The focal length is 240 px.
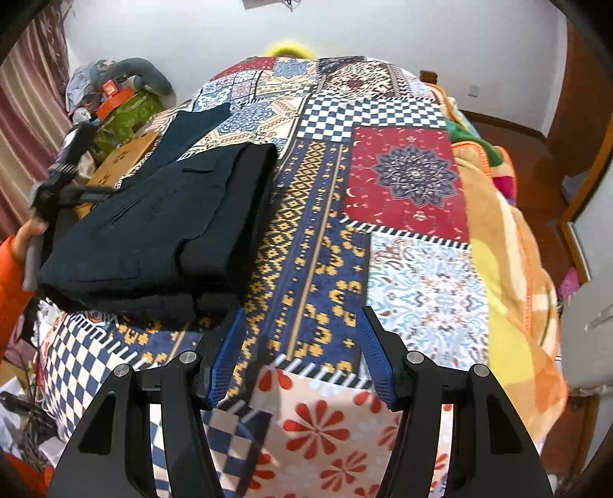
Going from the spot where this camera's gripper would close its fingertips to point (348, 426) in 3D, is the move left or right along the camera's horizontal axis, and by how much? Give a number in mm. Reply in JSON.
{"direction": "right", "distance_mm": 30}

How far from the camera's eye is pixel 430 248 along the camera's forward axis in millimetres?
225

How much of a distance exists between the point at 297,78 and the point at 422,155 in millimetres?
463

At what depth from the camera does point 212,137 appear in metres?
0.336

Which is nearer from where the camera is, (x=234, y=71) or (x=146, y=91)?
(x=234, y=71)

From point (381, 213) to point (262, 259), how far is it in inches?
5.84

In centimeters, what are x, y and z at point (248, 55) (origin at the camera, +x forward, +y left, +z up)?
(108.0, 32.1, 126.0)

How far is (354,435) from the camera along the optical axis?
11.7 cm

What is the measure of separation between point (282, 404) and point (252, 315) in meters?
0.064

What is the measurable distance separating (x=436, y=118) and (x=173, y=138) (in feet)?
1.958

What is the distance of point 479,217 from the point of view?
0.762 ft

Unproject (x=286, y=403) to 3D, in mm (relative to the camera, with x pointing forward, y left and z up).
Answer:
(125, 8, -91)

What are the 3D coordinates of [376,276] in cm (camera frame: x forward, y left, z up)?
(21.0, -7.0, -2.0)

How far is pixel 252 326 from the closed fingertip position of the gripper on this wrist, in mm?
43

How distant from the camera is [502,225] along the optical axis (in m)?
0.215

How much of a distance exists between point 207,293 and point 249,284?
0.137ft

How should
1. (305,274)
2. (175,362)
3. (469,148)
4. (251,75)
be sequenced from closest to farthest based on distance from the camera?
(175,362) < (305,274) < (469,148) < (251,75)

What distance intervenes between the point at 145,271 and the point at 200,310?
0.044 meters

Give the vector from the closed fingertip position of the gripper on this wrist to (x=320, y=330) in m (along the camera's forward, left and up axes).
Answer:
(0.036, -0.014, -0.018)

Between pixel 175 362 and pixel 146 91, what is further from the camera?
pixel 146 91

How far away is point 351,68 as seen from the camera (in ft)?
1.488

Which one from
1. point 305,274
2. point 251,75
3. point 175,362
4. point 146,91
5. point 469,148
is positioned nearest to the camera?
point 175,362

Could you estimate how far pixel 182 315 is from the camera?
0.453 feet

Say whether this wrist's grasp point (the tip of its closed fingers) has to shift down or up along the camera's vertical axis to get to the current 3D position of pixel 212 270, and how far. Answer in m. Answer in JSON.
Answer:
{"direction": "up", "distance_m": 0.027}

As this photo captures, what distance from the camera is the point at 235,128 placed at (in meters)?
0.357

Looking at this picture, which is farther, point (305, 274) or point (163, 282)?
point (305, 274)

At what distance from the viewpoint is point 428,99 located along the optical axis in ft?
1.109
